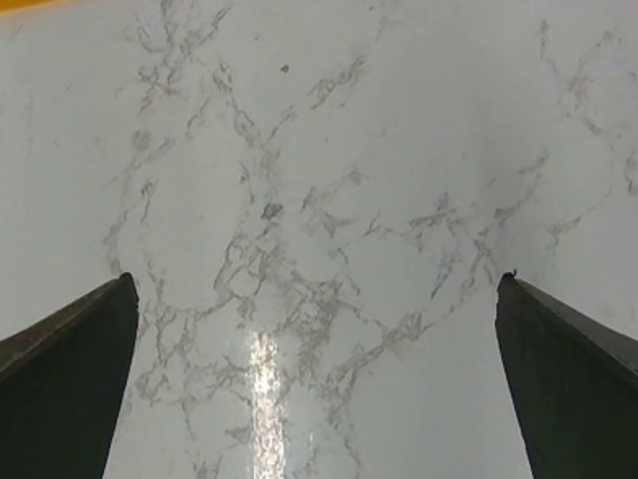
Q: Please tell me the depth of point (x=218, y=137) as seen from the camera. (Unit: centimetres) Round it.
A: ~36 centimeters
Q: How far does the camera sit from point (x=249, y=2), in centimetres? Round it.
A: ~37 centimeters
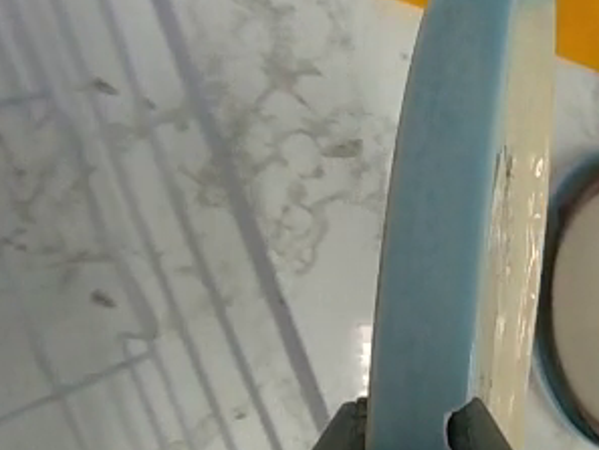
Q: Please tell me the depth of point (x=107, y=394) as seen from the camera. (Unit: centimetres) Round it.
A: ~35 centimeters
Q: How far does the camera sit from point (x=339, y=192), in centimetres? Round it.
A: ~42 centimeters
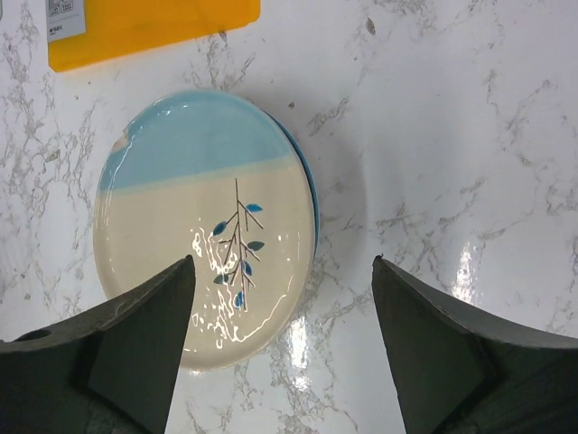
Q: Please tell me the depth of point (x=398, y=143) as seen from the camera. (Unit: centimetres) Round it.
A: ~25 centimeters
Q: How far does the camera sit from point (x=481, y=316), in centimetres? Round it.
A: ~8 centimeters
